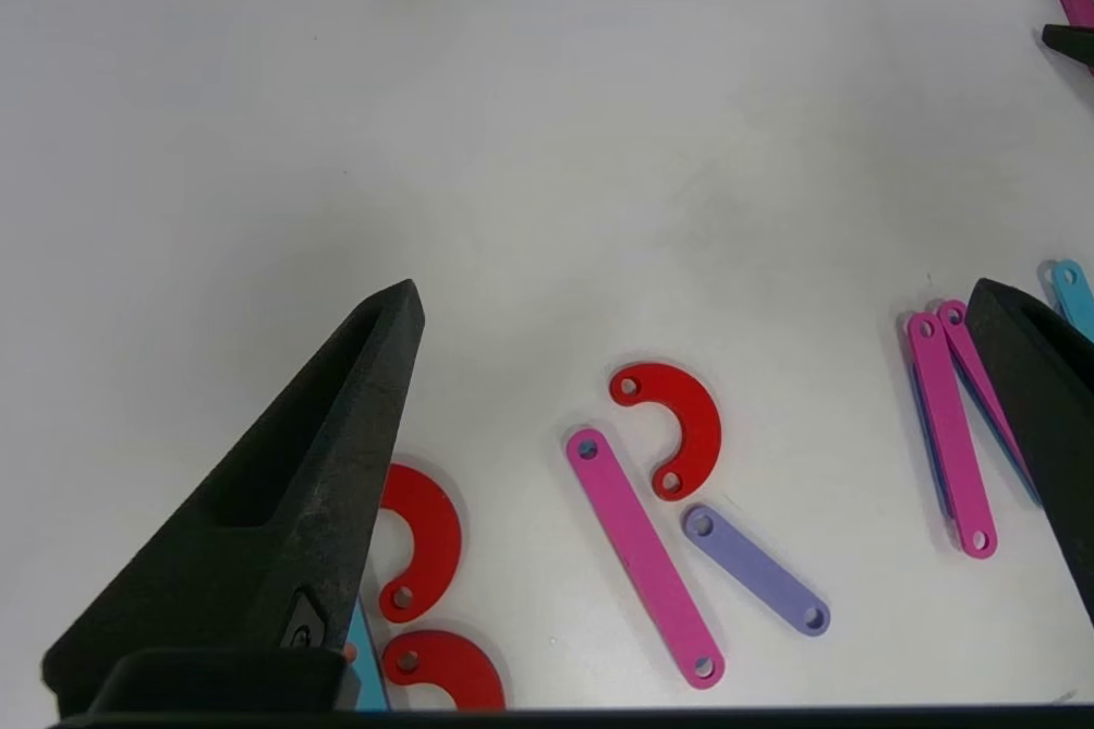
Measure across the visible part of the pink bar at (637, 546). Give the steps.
Actual span: about 13.2 cm
Endpoints: (576, 432), (712, 685)
Apparent span = sqrt((712 - 576)^2 + (685 - 432)^2) = 287 px
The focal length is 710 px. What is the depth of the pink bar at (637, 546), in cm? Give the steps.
Distance from the camera = focal length * actual span / apparent span = 710 * 13.2 / 287 = 32.7 cm
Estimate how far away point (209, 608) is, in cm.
6.6
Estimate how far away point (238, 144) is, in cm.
34.2
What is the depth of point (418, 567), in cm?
30.9
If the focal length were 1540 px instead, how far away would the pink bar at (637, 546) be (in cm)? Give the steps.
Distance from the camera = focal length * actual span / apparent span = 1540 * 13.2 / 287 = 70.8 cm
